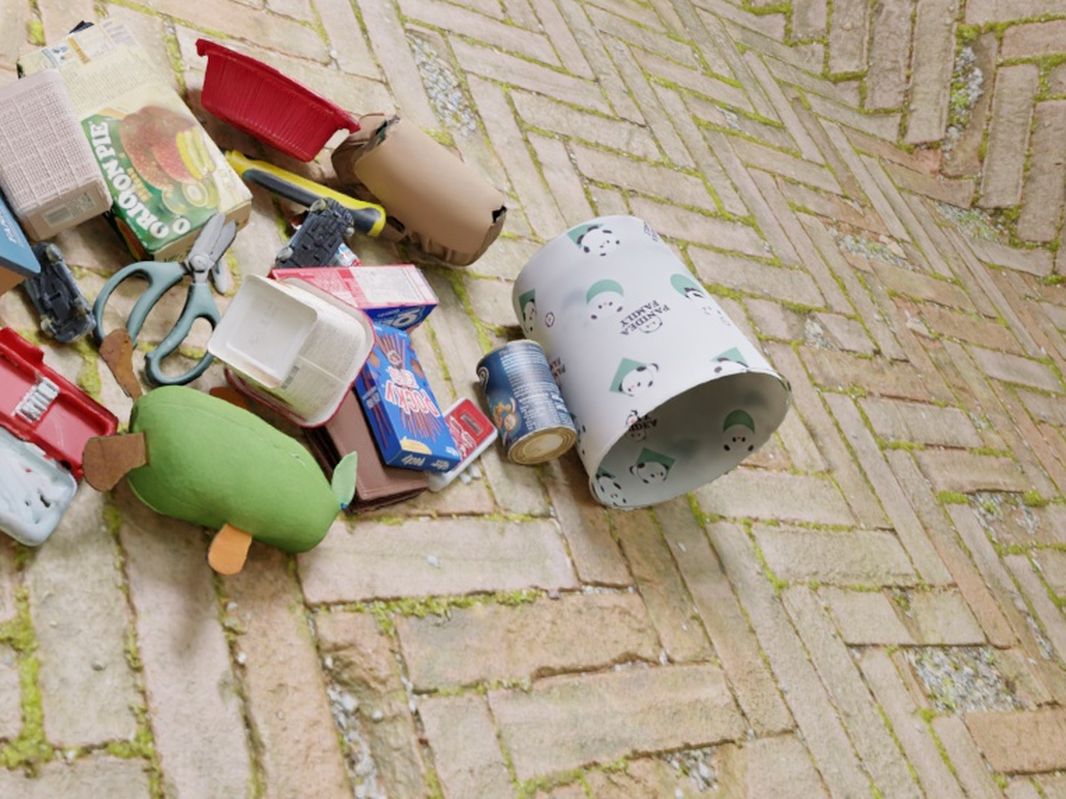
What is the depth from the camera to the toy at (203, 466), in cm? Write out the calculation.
Opposite edges: (99, 349), (354, 489)
Actual size across the line of sight ≈ 23.1 cm
Apparent size = √((354 − 99)² + (489 − 349)²) = 291 px
Focal length ≈ 1280 px
Depth = focal length × actual size / apparent size = 1280 × 23.1 / 291 = 101.6 cm
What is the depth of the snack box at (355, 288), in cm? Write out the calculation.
Opposite edges: (271, 277), (422, 272)
Actual size across the line of sight ≈ 15.0 cm
Apparent size = √((422 − 271)² + (277 − 272)²) = 151 px
Depth = focal length × actual size / apparent size = 1280 × 15.0 / 151 = 127.2 cm
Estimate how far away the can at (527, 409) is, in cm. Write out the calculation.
Opposite edges: (502, 345), (550, 461)
Actual size across the line of sight ≈ 13.0 cm
Apparent size = √((550 − 502)² + (461 − 345)²) = 126 px
Depth = focal length × actual size / apparent size = 1280 × 13.0 / 126 = 132.1 cm
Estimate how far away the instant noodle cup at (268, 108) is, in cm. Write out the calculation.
Opposite edges: (196, 42), (359, 130)
Actual size across the line of sight ≈ 19.6 cm
Apparent size = √((359 − 196)² + (130 − 42)²) = 185 px
Depth = focal length × actual size / apparent size = 1280 × 19.6 / 185 = 135.6 cm
